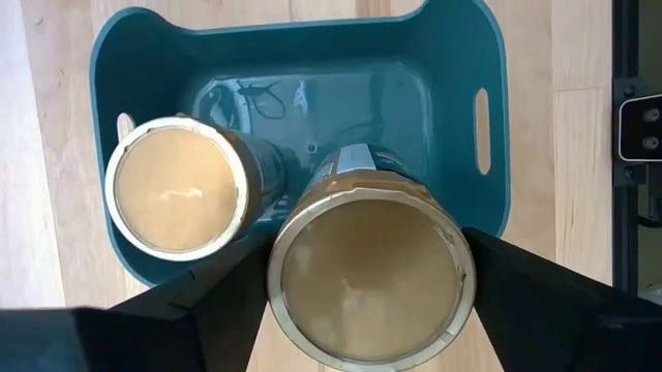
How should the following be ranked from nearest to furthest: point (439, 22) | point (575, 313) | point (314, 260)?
point (575, 313) < point (314, 260) < point (439, 22)

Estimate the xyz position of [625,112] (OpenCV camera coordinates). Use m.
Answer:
(0.204, -0.054, 0.231)

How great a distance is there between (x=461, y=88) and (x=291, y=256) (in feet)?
0.526

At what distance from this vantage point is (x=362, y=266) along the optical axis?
0.300 ft

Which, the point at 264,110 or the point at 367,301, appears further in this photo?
the point at 264,110

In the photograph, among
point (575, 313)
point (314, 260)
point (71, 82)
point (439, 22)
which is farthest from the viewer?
point (71, 82)

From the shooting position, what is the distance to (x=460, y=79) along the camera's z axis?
0.653 feet

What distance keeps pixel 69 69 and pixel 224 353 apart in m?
0.265

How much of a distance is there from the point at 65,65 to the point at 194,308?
0.882 feet

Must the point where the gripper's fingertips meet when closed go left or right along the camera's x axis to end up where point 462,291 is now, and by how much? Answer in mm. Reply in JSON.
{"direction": "right", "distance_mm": 25}

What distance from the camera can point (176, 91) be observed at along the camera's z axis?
0.222 m

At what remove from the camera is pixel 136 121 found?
18.8 centimetres

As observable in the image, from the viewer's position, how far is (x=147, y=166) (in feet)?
0.438

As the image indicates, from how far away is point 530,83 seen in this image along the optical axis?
244 mm

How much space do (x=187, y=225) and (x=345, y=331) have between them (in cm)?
7.9

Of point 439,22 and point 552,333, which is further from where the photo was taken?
point 439,22

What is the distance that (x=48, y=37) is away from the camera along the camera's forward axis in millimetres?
236

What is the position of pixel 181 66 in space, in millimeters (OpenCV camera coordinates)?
(-97, -78, 212)

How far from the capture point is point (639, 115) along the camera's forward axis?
0.729 ft

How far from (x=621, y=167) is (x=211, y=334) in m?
0.302

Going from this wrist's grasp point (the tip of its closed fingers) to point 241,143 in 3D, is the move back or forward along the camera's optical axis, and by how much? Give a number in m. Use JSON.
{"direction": "forward", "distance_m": 0.034}

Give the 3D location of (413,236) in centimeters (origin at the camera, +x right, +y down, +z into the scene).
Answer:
(2.1, 1.2, 8.9)

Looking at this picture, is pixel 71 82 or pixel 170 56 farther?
pixel 71 82

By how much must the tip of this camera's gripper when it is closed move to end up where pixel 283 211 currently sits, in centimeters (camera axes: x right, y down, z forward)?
(-4.6, -0.3, 13.6)

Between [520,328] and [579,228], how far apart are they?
0.229 m

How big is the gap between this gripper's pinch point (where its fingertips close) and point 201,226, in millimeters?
68

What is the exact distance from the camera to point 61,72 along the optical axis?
23.8 centimetres
